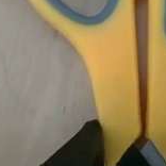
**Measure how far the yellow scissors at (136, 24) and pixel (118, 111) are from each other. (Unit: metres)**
0.027 meters

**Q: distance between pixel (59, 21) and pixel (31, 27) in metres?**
0.016 meters

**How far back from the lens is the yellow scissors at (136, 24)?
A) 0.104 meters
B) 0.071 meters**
A

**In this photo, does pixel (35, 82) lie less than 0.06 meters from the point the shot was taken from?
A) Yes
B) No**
B

